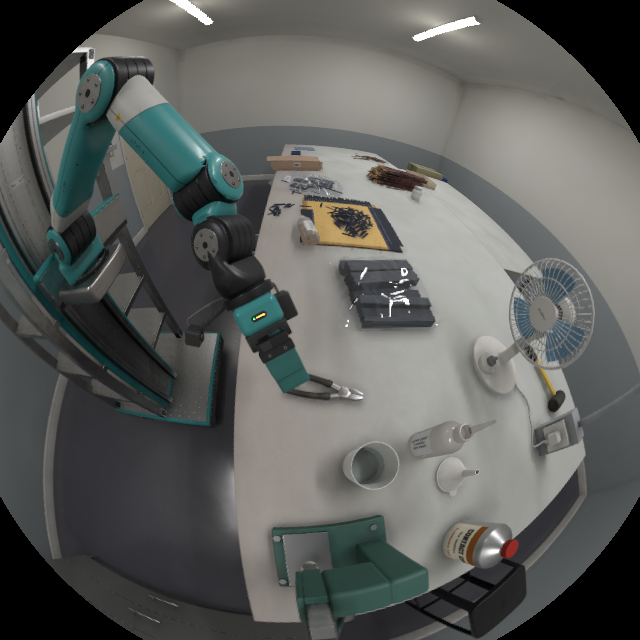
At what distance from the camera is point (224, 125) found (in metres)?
2.301

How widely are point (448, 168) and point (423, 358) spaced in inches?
166.95

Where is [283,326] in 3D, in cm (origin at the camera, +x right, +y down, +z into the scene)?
(-4.2, 0.8, 25.3)

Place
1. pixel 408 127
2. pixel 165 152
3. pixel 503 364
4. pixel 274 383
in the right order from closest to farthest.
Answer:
pixel 165 152 → pixel 274 383 → pixel 503 364 → pixel 408 127

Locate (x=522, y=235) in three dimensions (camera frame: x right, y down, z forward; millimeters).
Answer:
(2523, -1053, 1768)

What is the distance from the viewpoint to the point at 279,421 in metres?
0.410

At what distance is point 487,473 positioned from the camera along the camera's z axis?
1.118 ft

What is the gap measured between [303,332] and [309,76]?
3.870m

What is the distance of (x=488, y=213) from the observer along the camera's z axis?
2271 millimetres

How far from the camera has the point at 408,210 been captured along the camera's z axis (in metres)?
1.139

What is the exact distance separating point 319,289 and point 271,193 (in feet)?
2.617

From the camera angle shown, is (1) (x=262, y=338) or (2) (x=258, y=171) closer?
(1) (x=262, y=338)

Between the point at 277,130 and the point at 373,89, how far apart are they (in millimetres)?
1711

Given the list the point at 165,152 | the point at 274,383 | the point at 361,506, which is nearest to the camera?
the point at 165,152

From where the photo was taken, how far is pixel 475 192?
2.417 metres

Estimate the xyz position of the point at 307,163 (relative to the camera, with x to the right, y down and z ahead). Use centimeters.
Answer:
(-9.4, -118.2, 137.1)

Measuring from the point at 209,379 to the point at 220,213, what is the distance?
1033mm

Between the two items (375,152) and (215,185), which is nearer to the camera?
(215,185)

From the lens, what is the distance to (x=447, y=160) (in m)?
2.824

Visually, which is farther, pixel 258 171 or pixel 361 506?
pixel 258 171

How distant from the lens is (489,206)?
2217 millimetres

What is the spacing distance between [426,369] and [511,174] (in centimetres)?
324.9

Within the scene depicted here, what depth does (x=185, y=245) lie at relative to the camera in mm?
1921
